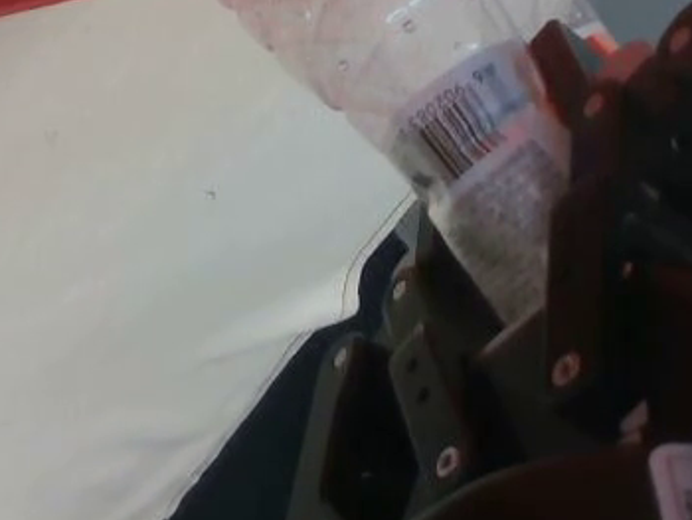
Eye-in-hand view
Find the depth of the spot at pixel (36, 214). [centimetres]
43.3 cm
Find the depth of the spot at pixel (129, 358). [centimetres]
65.4 cm
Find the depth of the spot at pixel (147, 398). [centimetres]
74.5 cm
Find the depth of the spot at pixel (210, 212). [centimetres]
55.8 cm
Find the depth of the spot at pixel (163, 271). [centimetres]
57.6 cm
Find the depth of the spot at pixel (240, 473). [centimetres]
119.1 cm
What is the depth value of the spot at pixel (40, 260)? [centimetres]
46.6 cm
